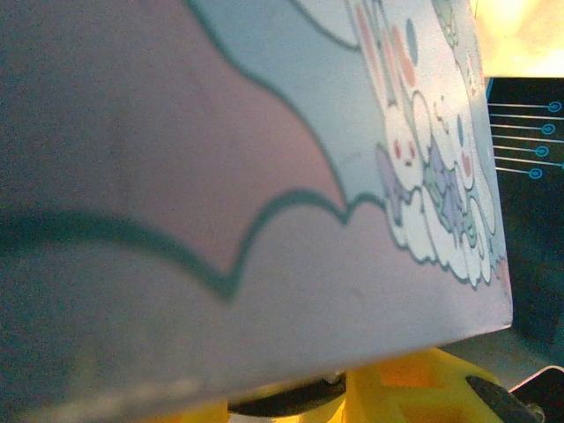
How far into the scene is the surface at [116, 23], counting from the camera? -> approx. 36 millimeters
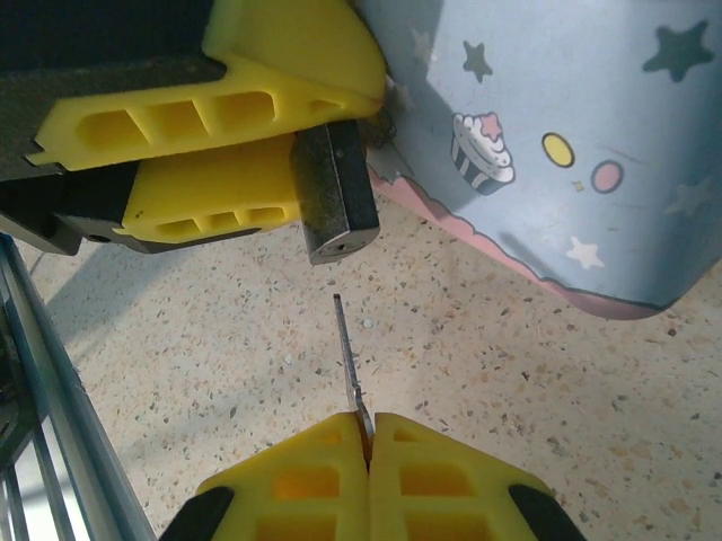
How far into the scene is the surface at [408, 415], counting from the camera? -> approx. 150 millimeters
